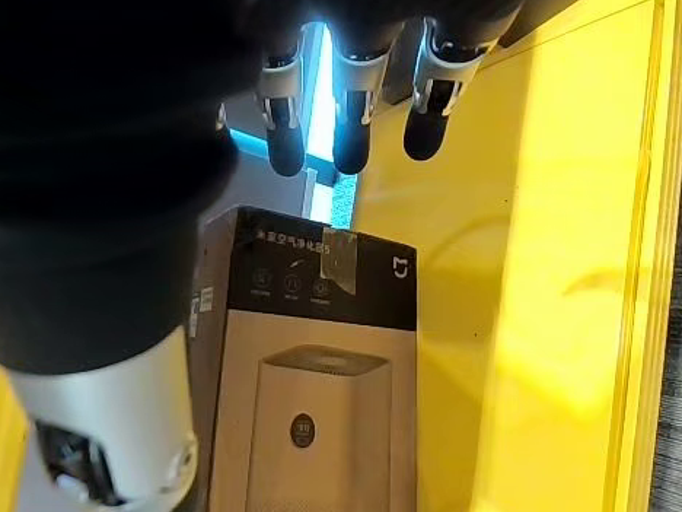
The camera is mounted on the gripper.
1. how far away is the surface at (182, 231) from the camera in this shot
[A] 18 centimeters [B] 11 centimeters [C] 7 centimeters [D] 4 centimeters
[C]
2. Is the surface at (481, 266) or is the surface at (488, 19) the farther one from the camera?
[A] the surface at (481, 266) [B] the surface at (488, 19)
[A]
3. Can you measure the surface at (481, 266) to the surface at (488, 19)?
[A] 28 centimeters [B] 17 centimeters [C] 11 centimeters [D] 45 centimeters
[D]
